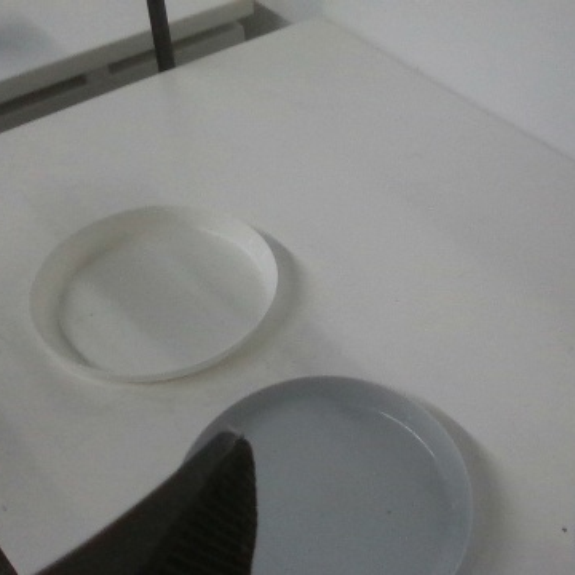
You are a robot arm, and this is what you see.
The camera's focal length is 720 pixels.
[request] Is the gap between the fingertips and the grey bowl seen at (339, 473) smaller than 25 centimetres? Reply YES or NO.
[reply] NO.
